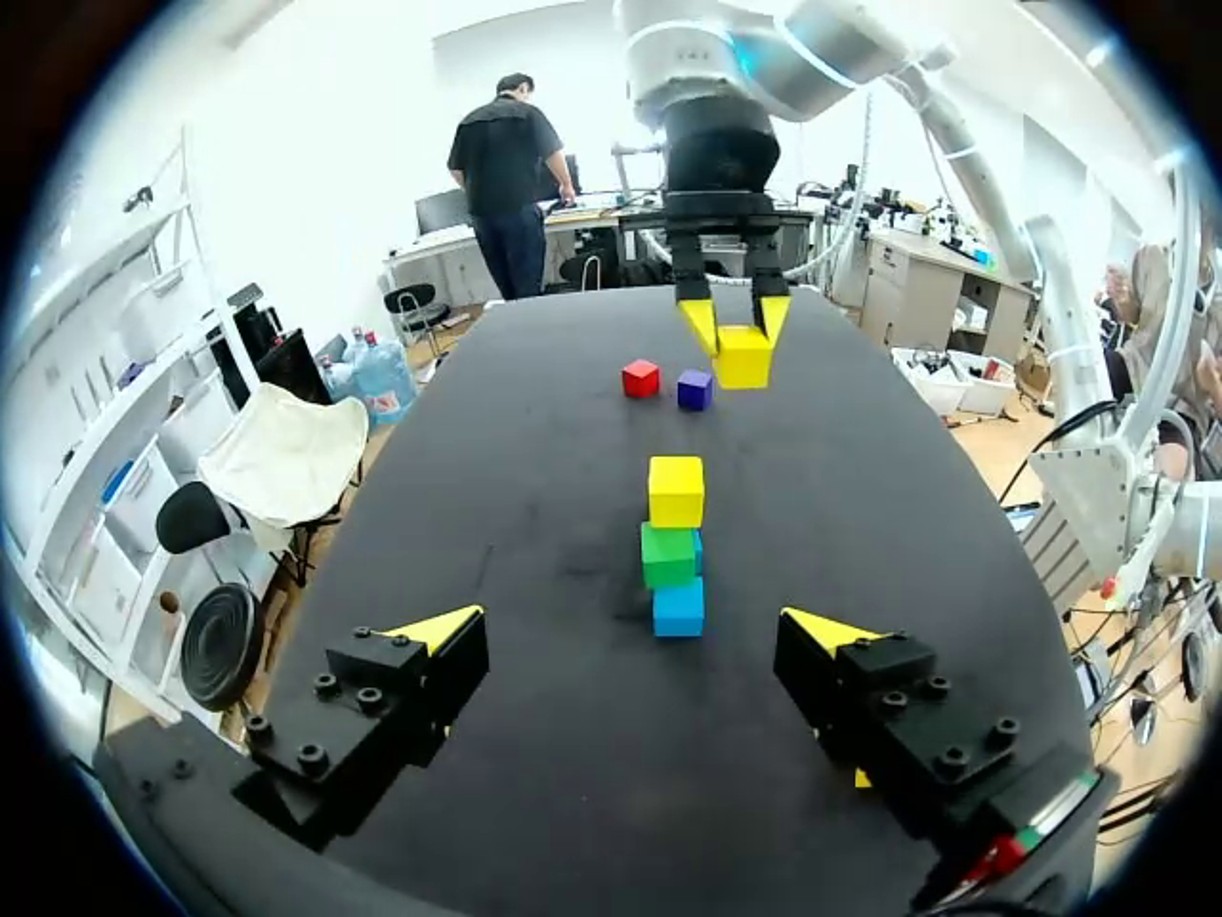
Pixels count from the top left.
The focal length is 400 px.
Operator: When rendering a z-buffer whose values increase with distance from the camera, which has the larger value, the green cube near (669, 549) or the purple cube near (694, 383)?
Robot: The purple cube
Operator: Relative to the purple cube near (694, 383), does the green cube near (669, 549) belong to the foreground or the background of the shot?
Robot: The foreground
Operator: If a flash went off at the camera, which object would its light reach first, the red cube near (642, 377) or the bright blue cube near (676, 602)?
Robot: The bright blue cube
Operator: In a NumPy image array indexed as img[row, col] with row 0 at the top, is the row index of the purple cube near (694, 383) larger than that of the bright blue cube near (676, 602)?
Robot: No
